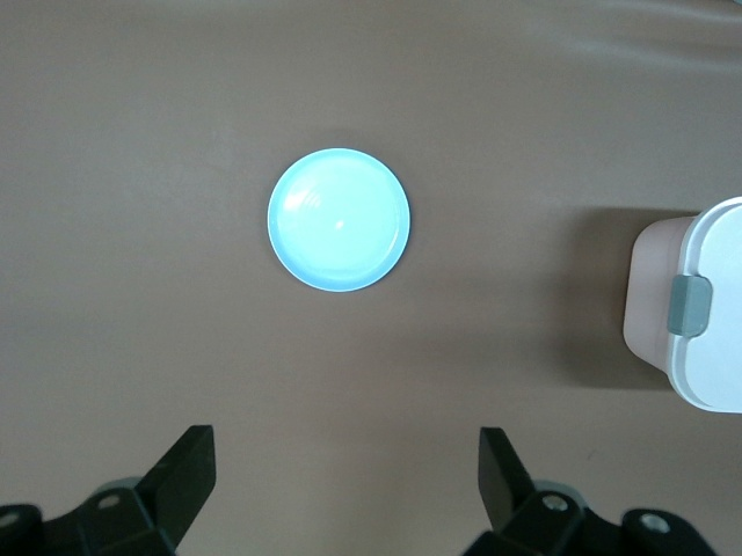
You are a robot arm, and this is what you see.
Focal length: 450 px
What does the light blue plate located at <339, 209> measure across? Just about 7.3 inches.
